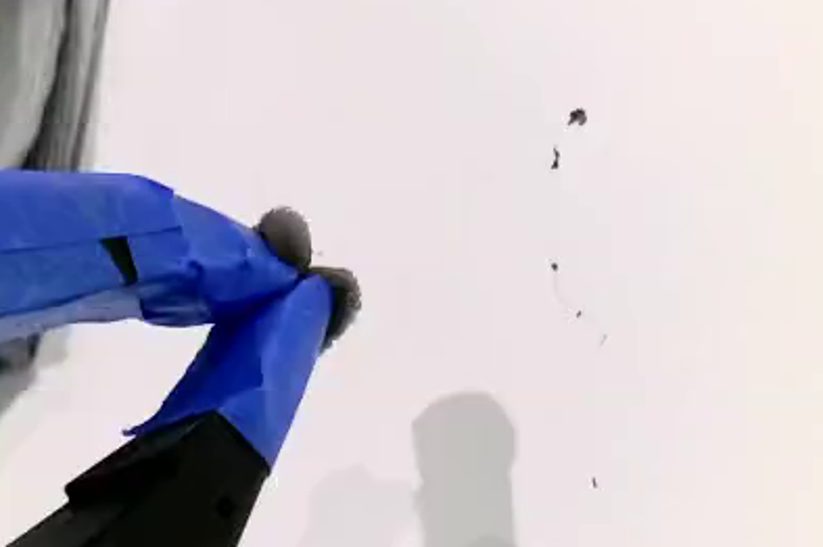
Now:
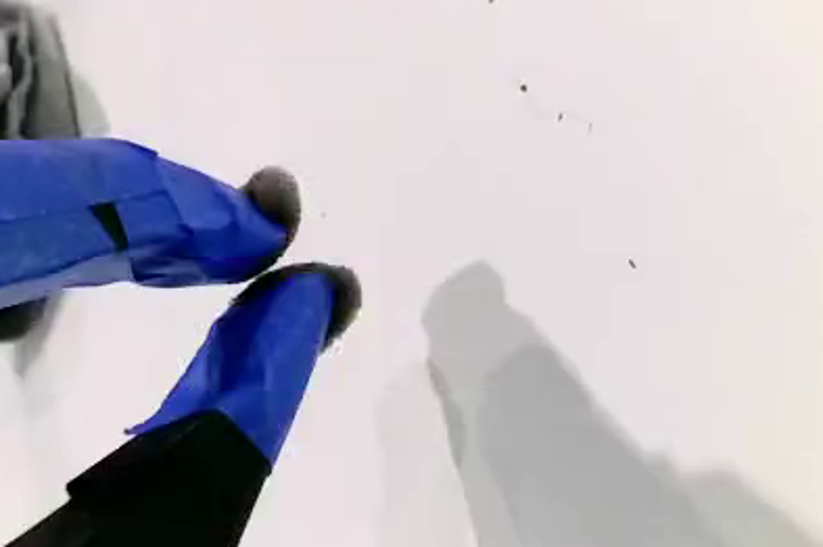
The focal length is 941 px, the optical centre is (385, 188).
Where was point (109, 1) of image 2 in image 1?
out of view
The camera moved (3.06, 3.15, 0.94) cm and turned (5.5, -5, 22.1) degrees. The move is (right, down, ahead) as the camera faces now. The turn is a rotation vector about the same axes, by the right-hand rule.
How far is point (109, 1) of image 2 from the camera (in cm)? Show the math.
Same point in image 1: out of view, so can't triangulate
Depth by eye ~ 35.5 cm
